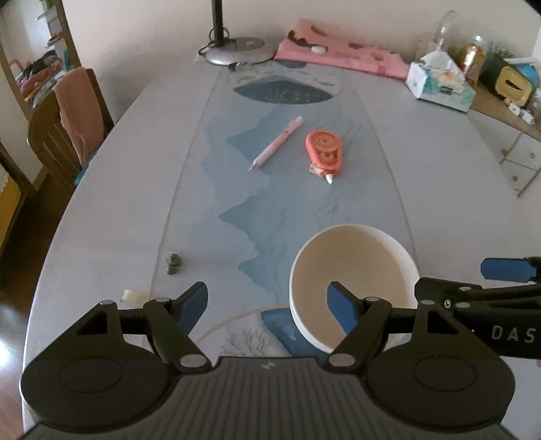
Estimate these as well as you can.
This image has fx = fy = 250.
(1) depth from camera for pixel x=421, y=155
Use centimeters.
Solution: It's roughly 35.4 cm from the lens.
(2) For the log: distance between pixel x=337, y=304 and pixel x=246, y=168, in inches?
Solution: Around 9.8 in, point to point.
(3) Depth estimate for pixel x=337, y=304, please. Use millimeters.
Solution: 120 mm, roughly.
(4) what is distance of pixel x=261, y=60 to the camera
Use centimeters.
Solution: I'd estimate 52.0 cm.
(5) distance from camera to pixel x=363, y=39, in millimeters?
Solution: The depth is 627 mm.
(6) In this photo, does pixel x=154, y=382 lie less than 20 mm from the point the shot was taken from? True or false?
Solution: False.
